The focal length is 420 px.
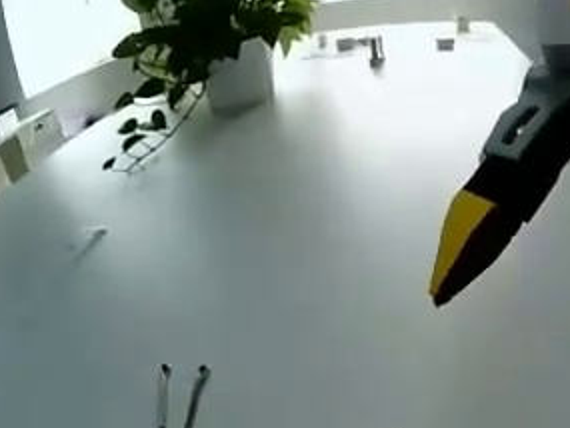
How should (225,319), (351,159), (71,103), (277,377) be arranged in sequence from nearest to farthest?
(277,377) < (225,319) < (351,159) < (71,103)

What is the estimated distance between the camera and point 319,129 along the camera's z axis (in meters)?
0.58

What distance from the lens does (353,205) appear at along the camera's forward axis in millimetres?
374

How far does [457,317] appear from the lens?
230mm

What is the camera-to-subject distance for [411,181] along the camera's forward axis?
38.7 centimetres

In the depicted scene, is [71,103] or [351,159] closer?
[351,159]

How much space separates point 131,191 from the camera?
56.0 centimetres

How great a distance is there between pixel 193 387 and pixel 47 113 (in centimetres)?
308.0

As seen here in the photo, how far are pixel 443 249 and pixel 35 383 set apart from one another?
0.31 meters

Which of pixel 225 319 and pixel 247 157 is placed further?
pixel 247 157

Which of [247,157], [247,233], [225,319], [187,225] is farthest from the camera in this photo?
[247,157]

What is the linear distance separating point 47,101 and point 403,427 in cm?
399.9

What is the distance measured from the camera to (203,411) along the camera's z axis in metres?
0.22

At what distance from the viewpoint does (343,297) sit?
0.27m

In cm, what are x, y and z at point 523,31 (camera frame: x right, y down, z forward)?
(115.9, -101.2, 181.4)

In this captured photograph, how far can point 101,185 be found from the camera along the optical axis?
62.6cm

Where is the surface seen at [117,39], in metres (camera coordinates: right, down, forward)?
(-1.299, -1.305, 2.794)

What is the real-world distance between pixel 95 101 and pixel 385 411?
3.49 meters

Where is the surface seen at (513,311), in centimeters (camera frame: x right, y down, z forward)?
(13.5, 5.6, 22.1)

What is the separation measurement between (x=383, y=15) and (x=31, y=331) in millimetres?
2209

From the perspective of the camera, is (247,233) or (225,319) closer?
(225,319)

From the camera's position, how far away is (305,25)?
0.82m

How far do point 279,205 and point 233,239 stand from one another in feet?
0.20
